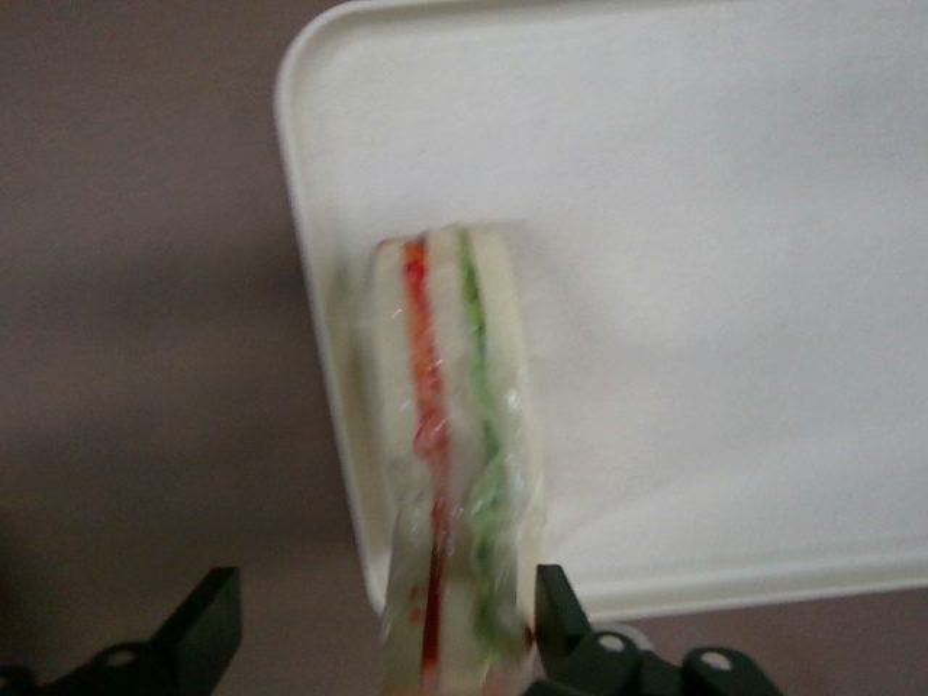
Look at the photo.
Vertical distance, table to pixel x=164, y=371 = 0 millimetres
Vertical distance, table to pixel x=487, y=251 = 38 millimetres
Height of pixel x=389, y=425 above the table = 76 millimetres
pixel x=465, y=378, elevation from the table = 74 millimetres
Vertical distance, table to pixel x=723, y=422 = 0 millimetres
